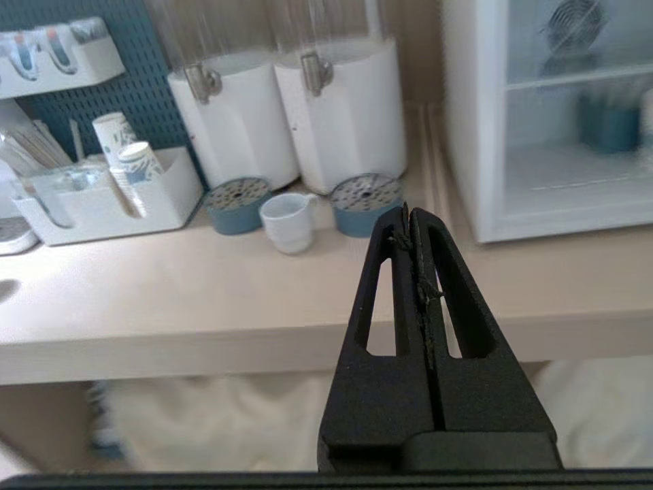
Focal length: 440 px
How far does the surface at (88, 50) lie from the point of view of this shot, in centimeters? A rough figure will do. 74 cm.
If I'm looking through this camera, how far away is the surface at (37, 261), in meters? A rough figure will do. 0.85 m.
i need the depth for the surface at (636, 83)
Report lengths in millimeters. 578 mm.
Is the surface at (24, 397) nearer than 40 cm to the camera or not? No.
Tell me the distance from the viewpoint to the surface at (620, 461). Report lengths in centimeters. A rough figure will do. 75 cm.
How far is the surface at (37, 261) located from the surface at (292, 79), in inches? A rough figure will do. 22 in.
